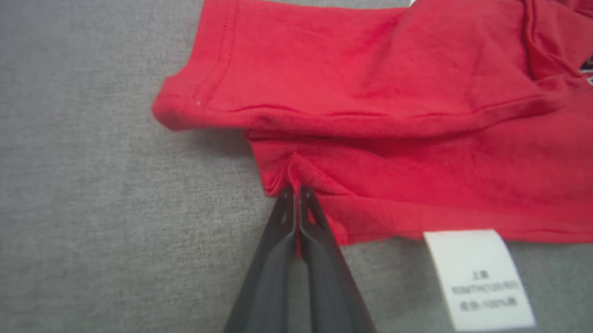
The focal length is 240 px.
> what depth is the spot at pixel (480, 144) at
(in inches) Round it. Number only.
4
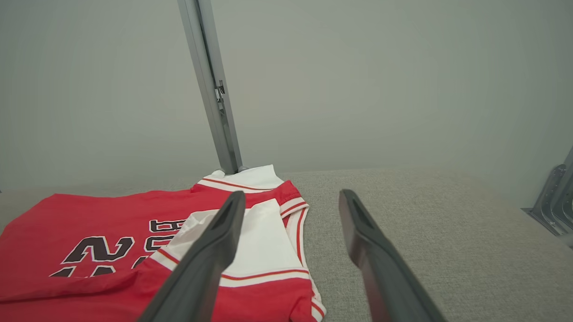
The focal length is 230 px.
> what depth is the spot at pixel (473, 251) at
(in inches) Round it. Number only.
9
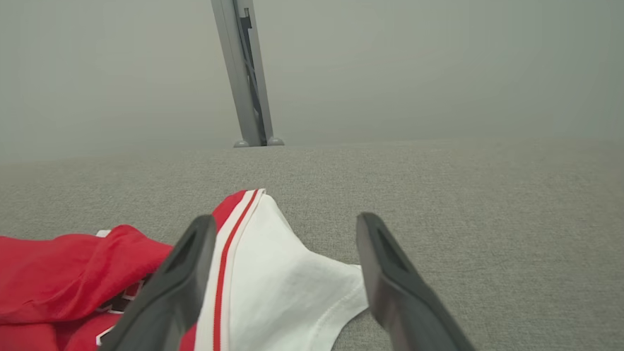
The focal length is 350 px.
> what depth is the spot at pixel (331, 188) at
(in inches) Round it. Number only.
14
